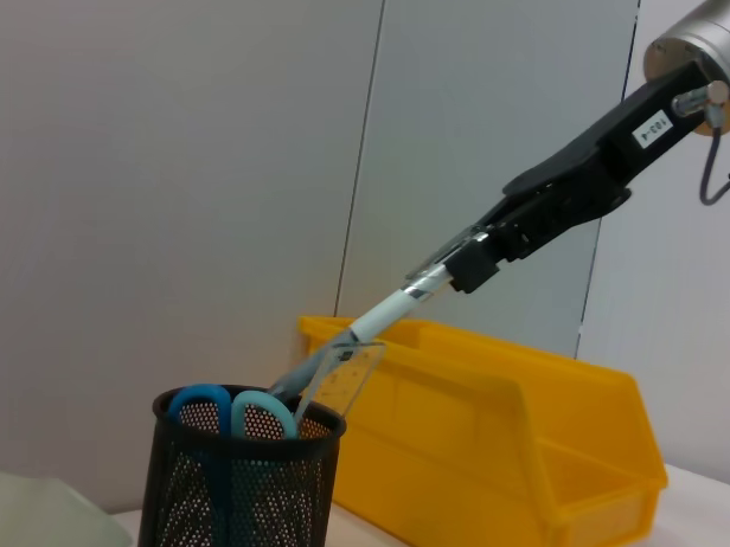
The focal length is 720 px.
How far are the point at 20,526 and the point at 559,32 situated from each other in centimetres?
62.2

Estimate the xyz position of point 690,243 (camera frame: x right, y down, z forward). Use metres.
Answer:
(0.341, -0.032, 0.769)

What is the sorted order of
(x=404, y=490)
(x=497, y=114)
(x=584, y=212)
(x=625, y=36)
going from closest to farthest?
1. (x=584, y=212)
2. (x=404, y=490)
3. (x=497, y=114)
4. (x=625, y=36)

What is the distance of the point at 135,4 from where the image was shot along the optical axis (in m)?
0.393

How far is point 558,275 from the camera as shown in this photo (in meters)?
0.780

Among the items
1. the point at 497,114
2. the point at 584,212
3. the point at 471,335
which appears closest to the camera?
the point at 584,212

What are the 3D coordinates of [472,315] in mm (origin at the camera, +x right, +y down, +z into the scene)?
(99, 39, 670)

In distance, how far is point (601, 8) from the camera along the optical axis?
2.473 feet

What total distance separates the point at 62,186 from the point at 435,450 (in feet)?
0.836

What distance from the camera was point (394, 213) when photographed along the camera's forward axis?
0.568 metres

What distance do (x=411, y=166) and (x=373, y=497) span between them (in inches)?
10.12

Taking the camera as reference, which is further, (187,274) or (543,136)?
(543,136)

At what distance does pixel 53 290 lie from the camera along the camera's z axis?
0.383 m

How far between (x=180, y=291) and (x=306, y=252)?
10.2 centimetres

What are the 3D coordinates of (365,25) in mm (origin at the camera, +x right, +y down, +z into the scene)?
(0, -177, 518)

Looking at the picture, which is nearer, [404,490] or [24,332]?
[24,332]

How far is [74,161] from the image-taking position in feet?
1.250

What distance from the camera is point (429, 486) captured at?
43.2cm

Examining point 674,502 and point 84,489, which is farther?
point 674,502

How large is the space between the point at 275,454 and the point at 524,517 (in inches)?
6.76

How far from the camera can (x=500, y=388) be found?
0.392 meters

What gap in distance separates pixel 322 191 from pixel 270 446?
10.50 inches

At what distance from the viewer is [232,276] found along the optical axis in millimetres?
464
